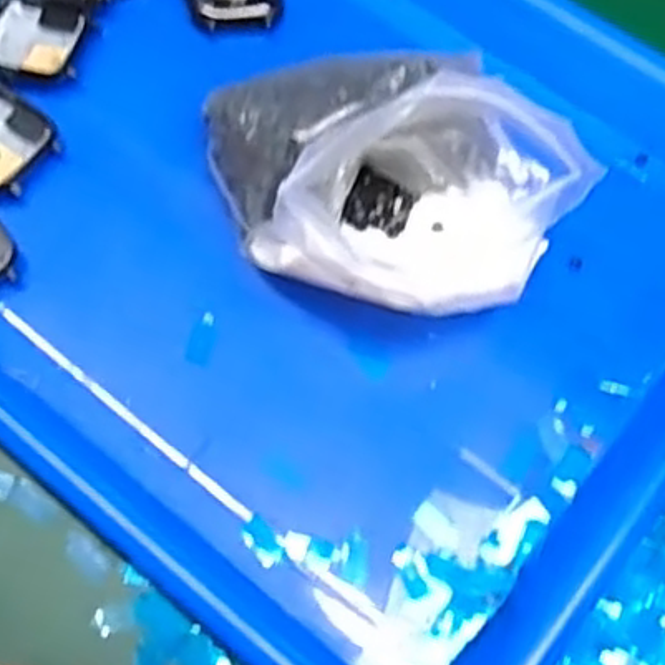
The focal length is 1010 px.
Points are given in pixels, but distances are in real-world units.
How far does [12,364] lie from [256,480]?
93mm

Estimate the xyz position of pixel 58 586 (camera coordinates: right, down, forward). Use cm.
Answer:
(-8.9, 8.2, 32.2)

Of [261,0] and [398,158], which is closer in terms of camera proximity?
[398,158]

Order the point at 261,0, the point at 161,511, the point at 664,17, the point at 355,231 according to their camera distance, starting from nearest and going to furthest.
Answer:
1. the point at 161,511
2. the point at 355,231
3. the point at 261,0
4. the point at 664,17

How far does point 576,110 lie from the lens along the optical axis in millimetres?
386

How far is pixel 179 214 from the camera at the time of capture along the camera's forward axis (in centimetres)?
36.4

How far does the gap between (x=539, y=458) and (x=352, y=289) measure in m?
0.084

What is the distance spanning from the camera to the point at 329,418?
0.341 meters

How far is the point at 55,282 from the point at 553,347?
0.573ft

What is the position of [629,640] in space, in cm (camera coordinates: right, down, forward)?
(9.0, 9.4, 32.1)

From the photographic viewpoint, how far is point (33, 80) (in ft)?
1.223

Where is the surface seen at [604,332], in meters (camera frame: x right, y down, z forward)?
(0.093, 0.000, 0.357)

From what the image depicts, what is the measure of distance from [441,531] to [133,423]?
10.7 centimetres

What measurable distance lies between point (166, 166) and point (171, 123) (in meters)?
0.018

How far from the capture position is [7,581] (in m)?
0.326

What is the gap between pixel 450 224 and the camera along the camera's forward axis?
0.360m

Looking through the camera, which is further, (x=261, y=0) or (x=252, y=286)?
(x=261, y=0)

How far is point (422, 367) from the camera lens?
1.142 ft

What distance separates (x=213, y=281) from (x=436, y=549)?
0.119 meters

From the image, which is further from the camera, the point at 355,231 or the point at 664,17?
the point at 664,17

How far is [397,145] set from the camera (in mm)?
351

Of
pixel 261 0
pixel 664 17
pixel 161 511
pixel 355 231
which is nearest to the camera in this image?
pixel 161 511

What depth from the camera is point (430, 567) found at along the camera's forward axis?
12.77 inches
